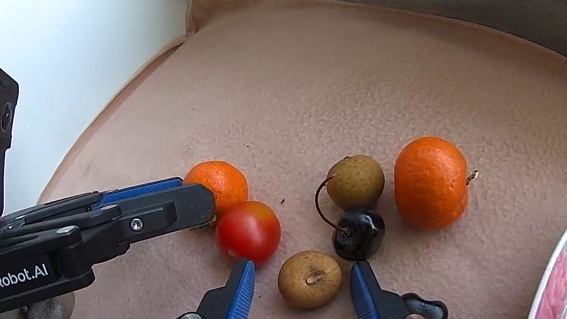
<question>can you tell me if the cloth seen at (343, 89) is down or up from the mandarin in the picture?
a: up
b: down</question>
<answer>a: up</answer>
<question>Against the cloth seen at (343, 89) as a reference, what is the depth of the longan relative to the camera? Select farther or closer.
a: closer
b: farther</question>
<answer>a: closer</answer>
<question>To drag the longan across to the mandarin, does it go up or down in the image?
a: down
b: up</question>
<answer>b: up</answer>
